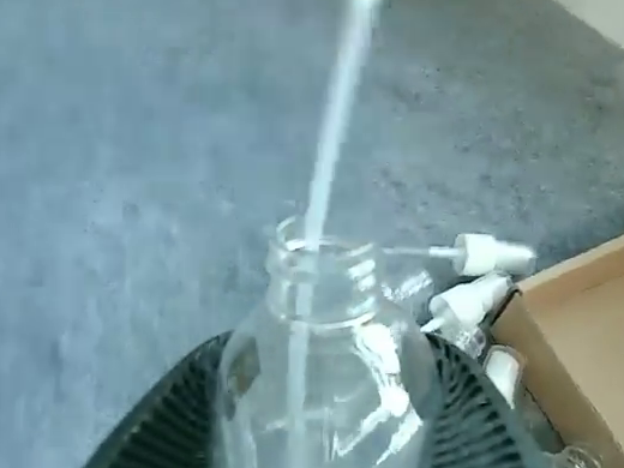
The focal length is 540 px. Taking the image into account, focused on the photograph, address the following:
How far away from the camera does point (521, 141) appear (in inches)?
14.14

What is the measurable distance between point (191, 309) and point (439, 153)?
7.26 inches

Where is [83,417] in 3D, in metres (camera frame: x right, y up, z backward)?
(-0.100, -0.080, -0.244)

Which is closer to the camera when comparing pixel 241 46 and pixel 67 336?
pixel 67 336

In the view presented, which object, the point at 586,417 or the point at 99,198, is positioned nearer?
the point at 586,417

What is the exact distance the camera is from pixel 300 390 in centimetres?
10.0

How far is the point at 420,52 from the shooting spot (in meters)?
0.407

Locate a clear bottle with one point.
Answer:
[310,365]

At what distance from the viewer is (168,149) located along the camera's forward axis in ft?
1.101

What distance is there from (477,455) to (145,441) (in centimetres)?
5.2

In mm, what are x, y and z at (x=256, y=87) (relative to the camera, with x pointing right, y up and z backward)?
(-38, 100, -373)

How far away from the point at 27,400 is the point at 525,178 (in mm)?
298

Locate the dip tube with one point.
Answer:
(334, 131)

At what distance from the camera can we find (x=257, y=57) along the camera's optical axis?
390mm

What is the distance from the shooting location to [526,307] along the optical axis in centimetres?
23.8

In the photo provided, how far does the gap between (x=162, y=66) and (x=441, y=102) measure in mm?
193

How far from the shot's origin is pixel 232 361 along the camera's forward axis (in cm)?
10.5

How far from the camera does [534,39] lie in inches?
16.85

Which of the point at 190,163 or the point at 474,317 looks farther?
the point at 190,163
